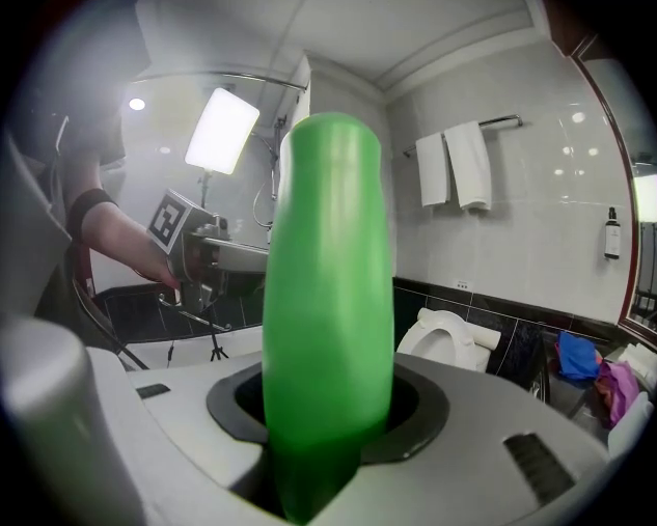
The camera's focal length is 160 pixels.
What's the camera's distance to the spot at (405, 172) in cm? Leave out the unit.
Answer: 79.7
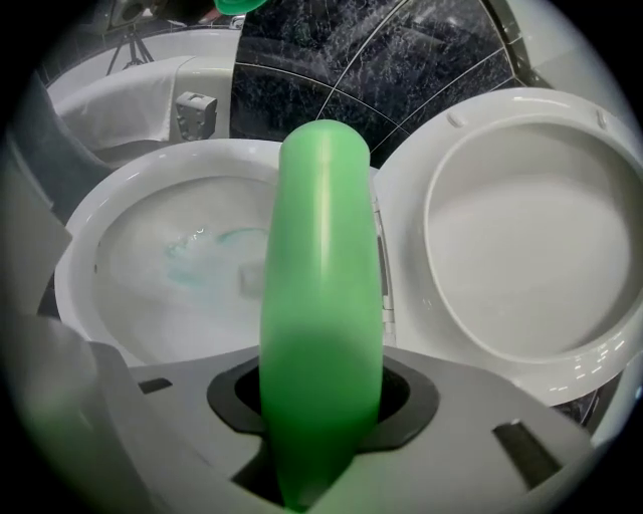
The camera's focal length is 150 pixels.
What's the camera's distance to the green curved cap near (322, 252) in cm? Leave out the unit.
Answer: 5.7
